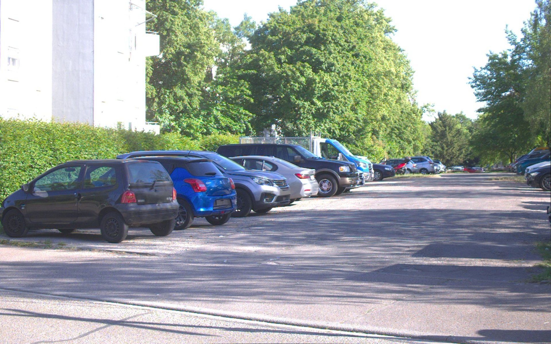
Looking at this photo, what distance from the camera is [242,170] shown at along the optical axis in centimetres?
2369

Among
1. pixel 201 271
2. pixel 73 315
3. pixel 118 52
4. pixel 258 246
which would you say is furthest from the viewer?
pixel 118 52

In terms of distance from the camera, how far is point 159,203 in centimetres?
1754

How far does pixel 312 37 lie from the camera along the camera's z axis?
76831 mm

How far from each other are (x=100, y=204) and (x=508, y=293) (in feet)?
28.0

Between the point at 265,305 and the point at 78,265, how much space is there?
4337mm

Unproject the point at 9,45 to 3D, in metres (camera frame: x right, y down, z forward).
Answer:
(-11.47, -5.30, 42.62)

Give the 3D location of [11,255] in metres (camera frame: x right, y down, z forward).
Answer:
(-4.12, 1.36, 15.47)

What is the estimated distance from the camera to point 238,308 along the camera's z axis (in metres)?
10.7

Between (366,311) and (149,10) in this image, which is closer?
(366,311)

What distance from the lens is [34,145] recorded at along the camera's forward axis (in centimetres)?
2853

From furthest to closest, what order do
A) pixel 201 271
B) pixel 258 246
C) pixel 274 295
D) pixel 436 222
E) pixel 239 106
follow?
pixel 239 106 → pixel 436 222 → pixel 258 246 → pixel 201 271 → pixel 274 295

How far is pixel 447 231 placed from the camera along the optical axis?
1805 centimetres

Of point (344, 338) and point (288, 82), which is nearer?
point (344, 338)

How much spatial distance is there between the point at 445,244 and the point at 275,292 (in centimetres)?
512

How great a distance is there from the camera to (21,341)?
28.3ft

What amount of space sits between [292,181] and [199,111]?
48082 mm

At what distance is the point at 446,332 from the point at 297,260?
530 cm

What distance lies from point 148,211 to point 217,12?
60578mm

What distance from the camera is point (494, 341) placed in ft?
29.0

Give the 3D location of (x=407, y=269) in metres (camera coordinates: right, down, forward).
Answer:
(1.78, 1.34, 13.13)

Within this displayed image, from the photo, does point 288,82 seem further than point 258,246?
Yes

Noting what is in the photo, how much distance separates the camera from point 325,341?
349 inches
